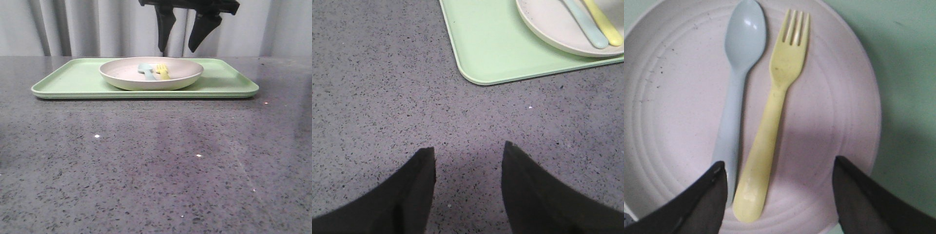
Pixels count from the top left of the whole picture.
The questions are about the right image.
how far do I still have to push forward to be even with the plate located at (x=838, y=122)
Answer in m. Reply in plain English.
Moving straight along its axis, the tool tip reaches the level of the plate located at (x=838, y=122) after 0.069 m.
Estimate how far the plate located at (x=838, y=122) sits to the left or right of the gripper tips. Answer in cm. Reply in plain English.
Lining my fingers up with the plate located at (x=838, y=122) takes a sideways move of 4.2 cm right.
